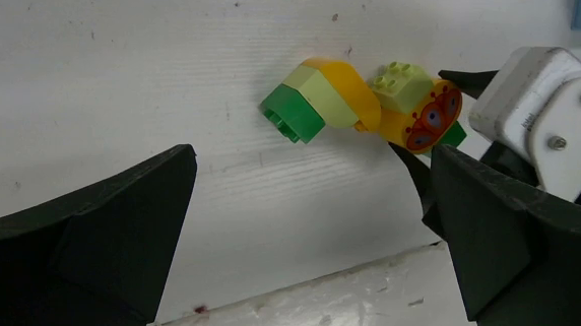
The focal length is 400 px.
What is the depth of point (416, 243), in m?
0.364
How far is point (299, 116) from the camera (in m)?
0.253
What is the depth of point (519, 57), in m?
0.159
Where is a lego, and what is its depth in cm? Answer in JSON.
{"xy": [402, 84], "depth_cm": 28.0}
